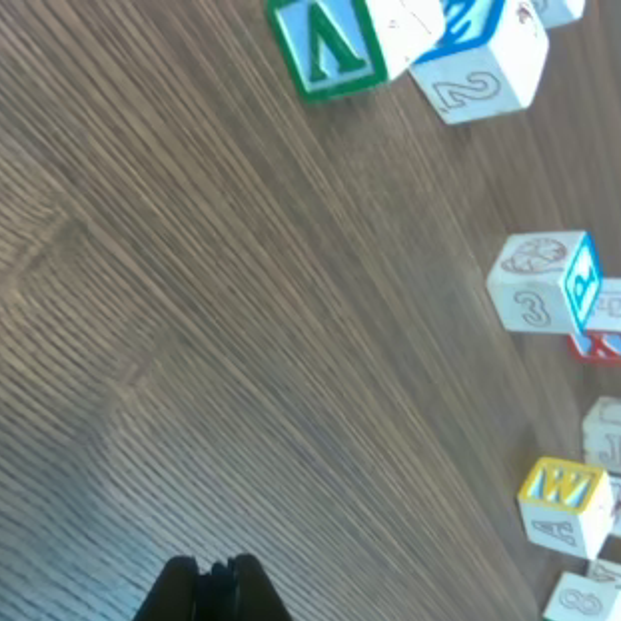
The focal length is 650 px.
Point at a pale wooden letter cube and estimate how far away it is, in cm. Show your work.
Location: (564, 498)
Opposite edges: (517, 496), (611, 517)
Size in the image = sqrt((611 - 517)^2 + (517 - 496)^2) = 96 px
True size: about 4.1 cm
Depth = focal length * true size / size in the image = 650 * 4.1 / 96 = 27.8 cm
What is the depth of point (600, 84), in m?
0.32
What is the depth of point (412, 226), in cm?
22.3
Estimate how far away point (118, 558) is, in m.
0.16
